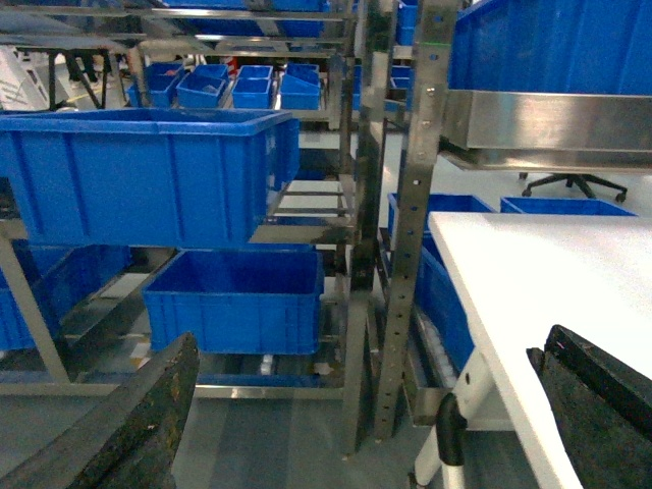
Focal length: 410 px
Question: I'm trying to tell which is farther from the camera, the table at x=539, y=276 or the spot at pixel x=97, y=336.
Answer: The spot at pixel x=97, y=336 is the farther one.

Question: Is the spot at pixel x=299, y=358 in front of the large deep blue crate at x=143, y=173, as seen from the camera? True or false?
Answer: False.

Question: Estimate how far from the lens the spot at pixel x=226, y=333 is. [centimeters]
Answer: The spot at pixel x=226, y=333 sits about 100 cm away.

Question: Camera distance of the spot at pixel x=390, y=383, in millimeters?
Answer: Its depth is about 969 mm.

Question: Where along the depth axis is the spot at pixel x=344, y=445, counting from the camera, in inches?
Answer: 41 in.

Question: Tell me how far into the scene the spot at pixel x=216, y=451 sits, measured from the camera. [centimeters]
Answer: It's roughly 107 cm from the lens.

